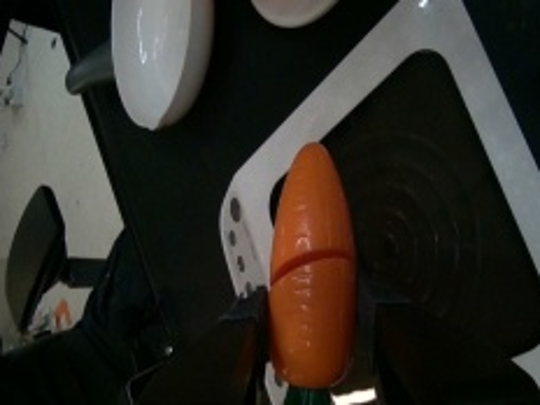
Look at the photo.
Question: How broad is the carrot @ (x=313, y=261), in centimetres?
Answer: 3.2 cm

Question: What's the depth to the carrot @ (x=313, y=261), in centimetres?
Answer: 13.3 cm

